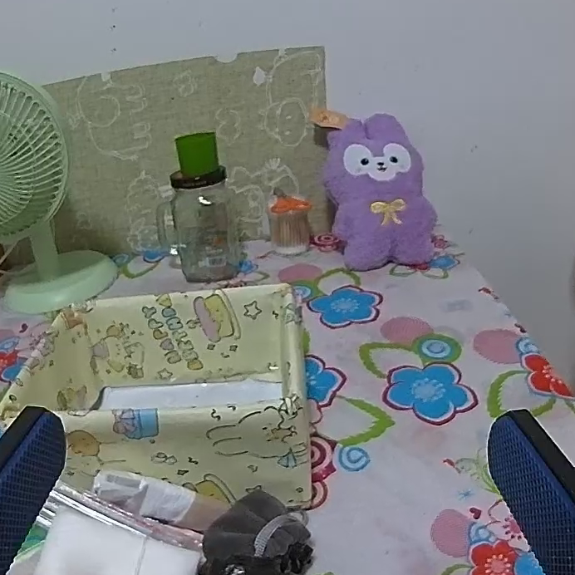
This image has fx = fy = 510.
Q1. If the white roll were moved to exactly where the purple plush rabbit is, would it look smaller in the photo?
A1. yes

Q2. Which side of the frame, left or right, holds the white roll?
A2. left

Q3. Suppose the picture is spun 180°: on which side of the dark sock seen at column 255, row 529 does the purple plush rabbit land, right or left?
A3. left

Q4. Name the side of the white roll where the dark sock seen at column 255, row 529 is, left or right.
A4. right

